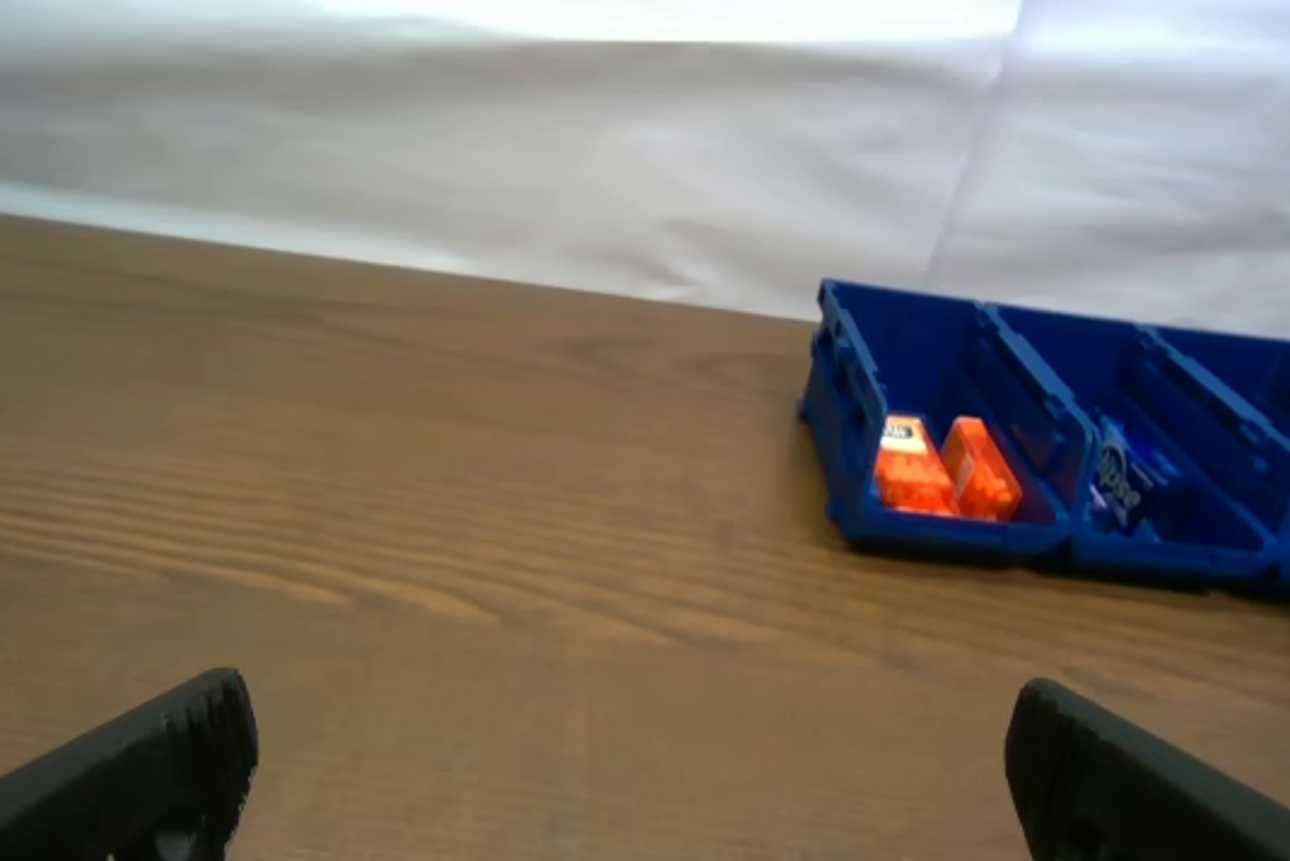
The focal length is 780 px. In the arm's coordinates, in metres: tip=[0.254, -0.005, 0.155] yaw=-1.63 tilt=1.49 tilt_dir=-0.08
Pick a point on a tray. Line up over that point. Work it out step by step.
Tray: pixel (840, 396)
Where the gripper would land: below the image
Gap right in the image ≈ 0.112 m
Gap up in the image ≈ 0.294 m
Image right, in the arm's axes = (cos(yaw), sin(yaw)) = (cos(-1.63), sin(-1.63)) = (-0.059, -0.998)
Image up, in the arm's axes = (-sin(yaw), cos(yaw)) = (0.998, -0.059)
Move = gap right × image right + gap up × image up = 0.112 × (-0.059, -0.998) + 0.294 × (0.998, -0.059) = (0.287, -0.129) m
Target = tip + move = (0.254, -0.005) + (0.287, -0.129) = (0.541, -0.134) m
Length of the move = √(0.287² + (-0.129)²) = 0.315 m
Already lined up (within 0.02 m)? 0.315 ≥ 0.02, so no
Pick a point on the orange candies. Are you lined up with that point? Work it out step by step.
Orange candies: pixel (939, 471)
Where the gripper would land: below the image
Gap right in the image ≈ 0.165 m
Gap up in the image ≈ 0.272 m
Image right, in the arm's axes = (cos(yaw), sin(yaw)) = (cos(-1.63), sin(-1.63)) = (-0.059, -0.998)
Image up, in the arm's axes = (-sin(yaw), cos(yaw)) = (0.998, -0.059)
Move = gap right × image right + gap up × image up = 0.165 × (-0.059, -0.998) + 0.272 × (0.998, -0.059) = (0.262, -0.181) m
Target = tip + move = (0.254, -0.005) + (0.262, -0.181) = (0.516, -0.186) m
Length of the move = √(0.262² + (-0.181)²) = 0.318 m
Lined up (within 0.02 m)? 0.318 ≥ 0.02, so no
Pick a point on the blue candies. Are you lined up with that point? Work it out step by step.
Blue candies: pixel (1127, 473)
Where the gripper would land: below the image
Gap right in the image ≈ 0.275 m
Gap up in the image ≈ 0.295 m
Image right, in the arm's axes = (cos(yaw), sin(yaw)) = (cos(-1.63), sin(-1.63)) = (-0.059, -0.998)
Image up, in the arm's axes = (-sin(yaw), cos(yaw)) = (0.998, -0.059)
Move = gap right × image right + gap up × image up = 0.275 × (-0.059, -0.998) + 0.295 × (0.998, -0.059) = (0.278, -0.292) m
Target = tip + move = (0.254, -0.005) + (0.278, -0.292) = (0.532, -0.297) m
Length of the move = √(0.278² + (-0.292)²) = 0.403 m
Lined up (within 0.02 m)? 0.403 ≥ 0.02, so no
